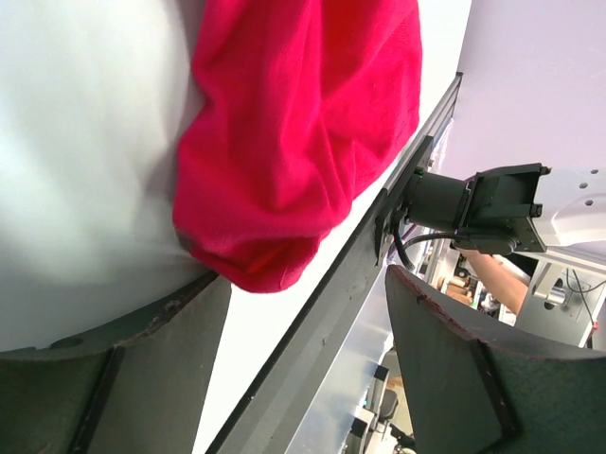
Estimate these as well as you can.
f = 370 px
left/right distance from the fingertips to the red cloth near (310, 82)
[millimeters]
right: 3 mm
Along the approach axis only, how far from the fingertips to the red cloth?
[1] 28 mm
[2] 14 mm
1
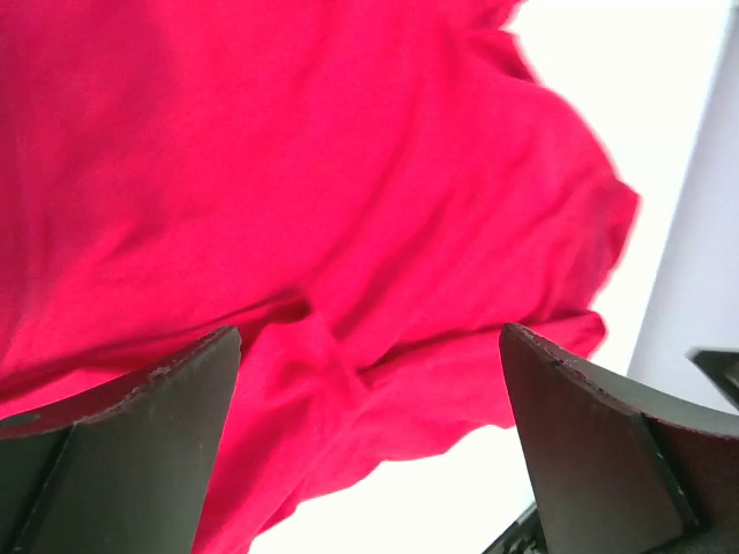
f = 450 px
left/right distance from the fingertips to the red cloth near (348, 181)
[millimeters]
left: 11 mm
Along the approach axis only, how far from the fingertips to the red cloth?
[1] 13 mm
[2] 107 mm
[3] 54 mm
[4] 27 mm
2
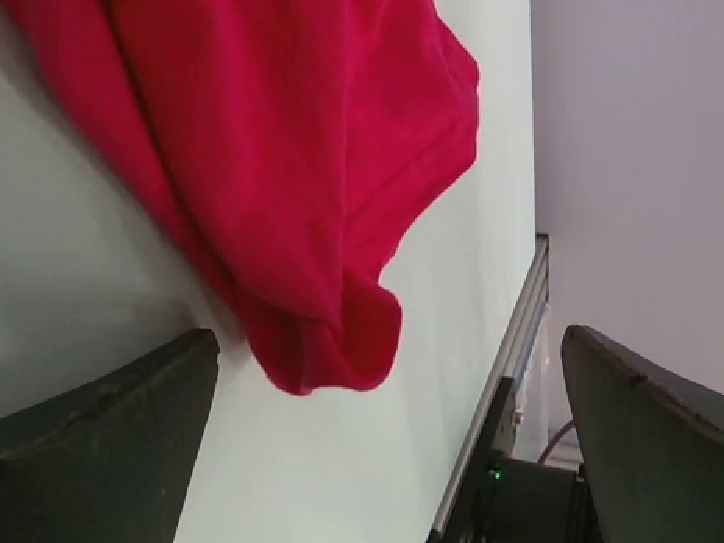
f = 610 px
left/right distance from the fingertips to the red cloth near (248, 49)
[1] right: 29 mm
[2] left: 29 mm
2
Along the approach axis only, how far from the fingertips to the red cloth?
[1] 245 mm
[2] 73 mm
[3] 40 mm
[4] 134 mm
3
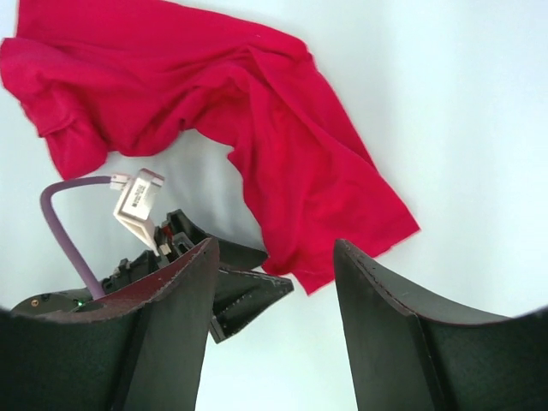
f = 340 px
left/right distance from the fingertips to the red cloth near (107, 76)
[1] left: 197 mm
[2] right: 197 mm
1
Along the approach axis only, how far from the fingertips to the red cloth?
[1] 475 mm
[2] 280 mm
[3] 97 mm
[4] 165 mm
2
